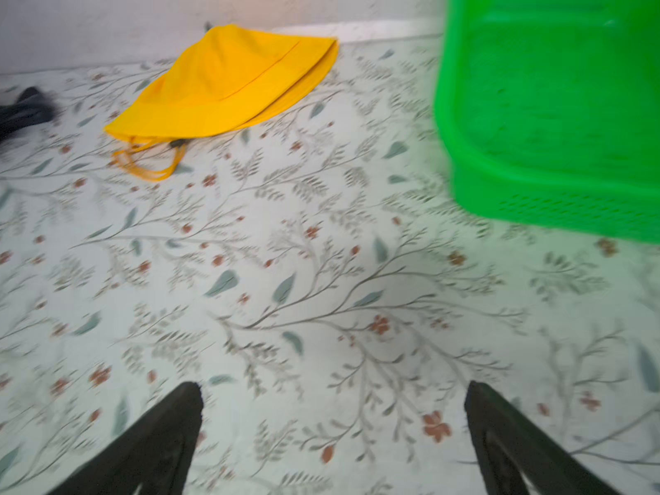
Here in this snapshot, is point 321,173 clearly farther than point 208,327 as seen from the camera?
Yes

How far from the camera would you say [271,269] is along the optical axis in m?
0.269

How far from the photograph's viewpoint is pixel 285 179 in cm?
31.3

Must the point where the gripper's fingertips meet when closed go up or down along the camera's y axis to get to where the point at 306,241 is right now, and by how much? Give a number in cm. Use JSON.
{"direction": "up", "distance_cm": 5.5}

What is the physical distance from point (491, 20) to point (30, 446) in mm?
657

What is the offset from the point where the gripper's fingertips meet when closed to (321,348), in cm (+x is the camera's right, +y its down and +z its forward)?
(-0.9, 3.0, 13.7)

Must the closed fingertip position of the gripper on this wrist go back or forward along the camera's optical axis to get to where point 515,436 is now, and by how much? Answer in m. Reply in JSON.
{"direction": "back", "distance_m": 0.024}

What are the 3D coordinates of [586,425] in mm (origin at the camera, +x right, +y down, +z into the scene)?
(178, 115, 190)

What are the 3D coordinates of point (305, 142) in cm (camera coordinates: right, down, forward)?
(-3.0, -11.9, 33.4)

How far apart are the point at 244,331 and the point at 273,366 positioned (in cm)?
3.9

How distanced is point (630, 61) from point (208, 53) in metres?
0.535

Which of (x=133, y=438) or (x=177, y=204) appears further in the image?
(x=177, y=204)

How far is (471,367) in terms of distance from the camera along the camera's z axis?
0.700ft

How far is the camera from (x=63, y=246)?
311mm

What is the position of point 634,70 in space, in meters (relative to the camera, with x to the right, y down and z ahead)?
(0.357, -0.193, 0.313)

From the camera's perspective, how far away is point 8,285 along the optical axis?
29.7cm

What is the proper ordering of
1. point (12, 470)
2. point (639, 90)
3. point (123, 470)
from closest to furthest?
point (123, 470), point (12, 470), point (639, 90)

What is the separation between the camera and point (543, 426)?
0.631 feet

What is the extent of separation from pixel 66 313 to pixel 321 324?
0.829 feet

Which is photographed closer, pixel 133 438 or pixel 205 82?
pixel 133 438

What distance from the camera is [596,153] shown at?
277mm

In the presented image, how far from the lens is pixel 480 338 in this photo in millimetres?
221

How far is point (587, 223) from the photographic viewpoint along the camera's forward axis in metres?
0.222

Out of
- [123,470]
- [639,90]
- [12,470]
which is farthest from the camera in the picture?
[639,90]

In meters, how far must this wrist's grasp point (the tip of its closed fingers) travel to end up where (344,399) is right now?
0.133

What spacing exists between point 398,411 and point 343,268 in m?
0.116
